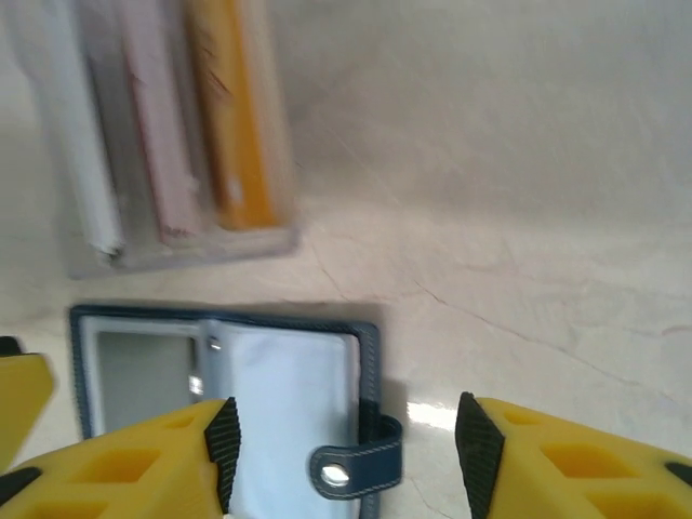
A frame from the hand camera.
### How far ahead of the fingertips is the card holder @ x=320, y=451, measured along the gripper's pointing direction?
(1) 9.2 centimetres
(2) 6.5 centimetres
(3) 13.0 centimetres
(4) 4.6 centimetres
4

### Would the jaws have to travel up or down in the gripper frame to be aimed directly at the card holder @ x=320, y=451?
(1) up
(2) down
2

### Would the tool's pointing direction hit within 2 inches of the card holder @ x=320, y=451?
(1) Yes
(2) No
2

